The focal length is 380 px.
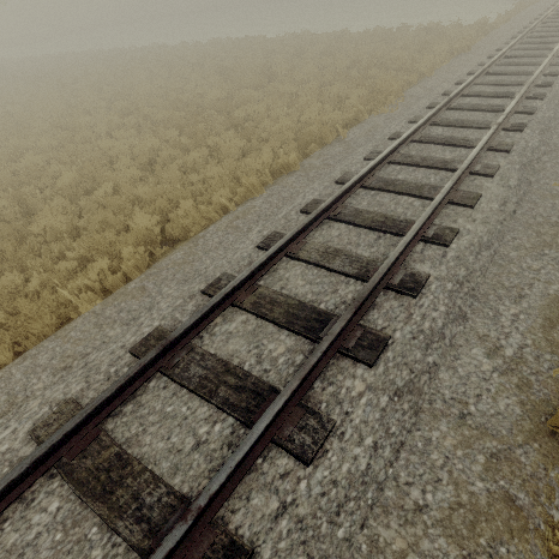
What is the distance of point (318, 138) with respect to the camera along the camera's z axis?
34.5ft

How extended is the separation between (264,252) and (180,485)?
3.45 m

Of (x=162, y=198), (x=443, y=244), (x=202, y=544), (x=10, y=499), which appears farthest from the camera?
(x=162, y=198)

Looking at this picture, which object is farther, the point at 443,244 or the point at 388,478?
the point at 443,244

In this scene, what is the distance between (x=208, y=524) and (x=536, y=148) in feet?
28.9

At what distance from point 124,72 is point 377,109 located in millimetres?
18611

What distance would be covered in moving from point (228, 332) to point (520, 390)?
3.12 metres

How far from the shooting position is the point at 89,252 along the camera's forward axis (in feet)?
23.9

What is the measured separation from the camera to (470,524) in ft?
9.57

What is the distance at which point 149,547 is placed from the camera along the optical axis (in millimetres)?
2829

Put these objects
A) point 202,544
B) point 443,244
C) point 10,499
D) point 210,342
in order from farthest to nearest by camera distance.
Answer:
point 443,244
point 210,342
point 10,499
point 202,544

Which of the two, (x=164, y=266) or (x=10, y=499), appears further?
(x=164, y=266)

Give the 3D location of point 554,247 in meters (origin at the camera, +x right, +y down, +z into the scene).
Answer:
(3.84, -0.44, 5.41)

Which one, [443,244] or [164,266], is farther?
[164,266]

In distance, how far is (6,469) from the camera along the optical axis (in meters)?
3.51

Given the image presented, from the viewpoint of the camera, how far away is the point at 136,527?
2.95m

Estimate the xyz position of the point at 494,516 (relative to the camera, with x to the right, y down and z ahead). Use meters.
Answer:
(1.67, 1.84, 2.96)

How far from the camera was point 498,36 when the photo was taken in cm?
1775

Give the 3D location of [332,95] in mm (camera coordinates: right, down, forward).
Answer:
(1857, -6445, 13619)

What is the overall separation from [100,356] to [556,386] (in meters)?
4.97

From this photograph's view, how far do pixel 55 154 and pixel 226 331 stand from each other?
1096 cm
